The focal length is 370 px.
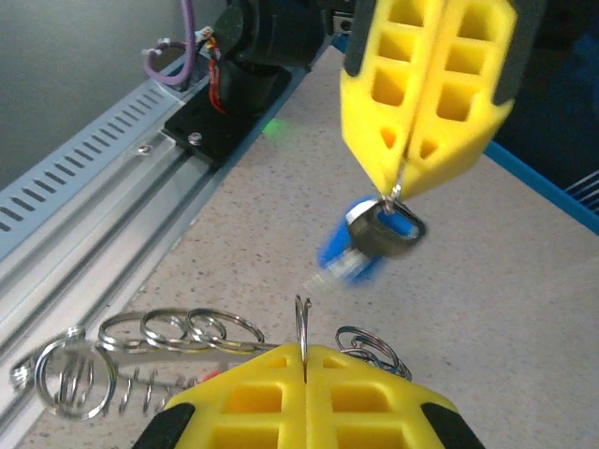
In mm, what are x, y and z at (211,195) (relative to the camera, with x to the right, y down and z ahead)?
(-87, -32, 358)

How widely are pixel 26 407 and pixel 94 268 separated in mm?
98

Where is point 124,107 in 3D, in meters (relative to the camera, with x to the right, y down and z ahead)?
(-0.177, -0.122, 0.365)

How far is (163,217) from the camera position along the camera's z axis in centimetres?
32.5

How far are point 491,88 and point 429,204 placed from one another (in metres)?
0.407

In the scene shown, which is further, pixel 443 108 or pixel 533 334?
pixel 533 334

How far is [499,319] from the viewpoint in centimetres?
44.3

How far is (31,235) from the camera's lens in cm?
27.5

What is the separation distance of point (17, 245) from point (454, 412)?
0.314 meters

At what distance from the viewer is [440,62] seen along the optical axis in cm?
10.6

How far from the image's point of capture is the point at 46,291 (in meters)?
0.262

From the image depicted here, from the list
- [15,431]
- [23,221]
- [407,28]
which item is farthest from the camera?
[23,221]

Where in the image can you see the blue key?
(359, 253)

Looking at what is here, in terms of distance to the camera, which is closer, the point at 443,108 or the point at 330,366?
the point at 330,366

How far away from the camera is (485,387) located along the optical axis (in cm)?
38.5

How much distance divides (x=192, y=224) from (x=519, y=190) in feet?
1.802

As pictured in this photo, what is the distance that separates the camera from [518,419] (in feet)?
1.255

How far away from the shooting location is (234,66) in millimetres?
356
